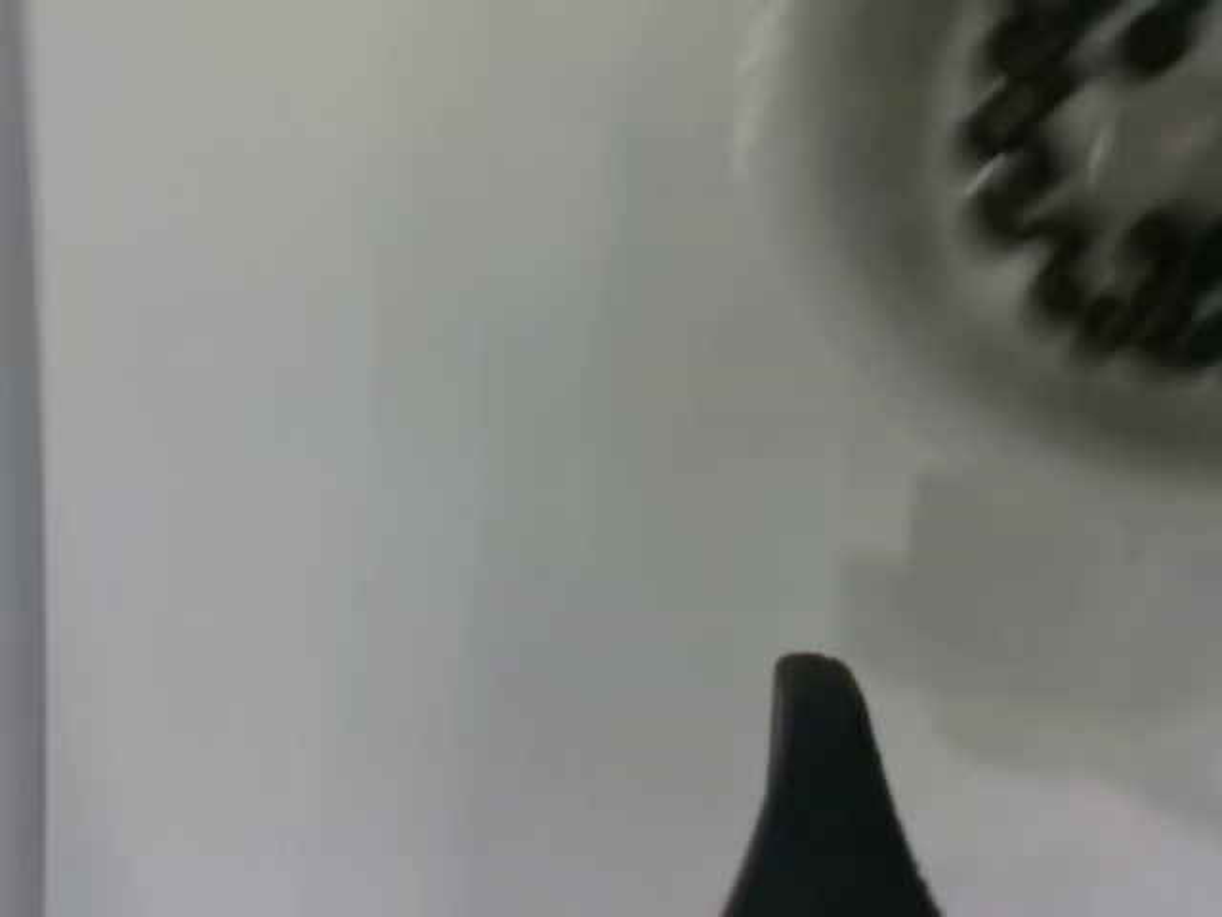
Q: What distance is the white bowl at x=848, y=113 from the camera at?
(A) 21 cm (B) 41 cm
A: (A)
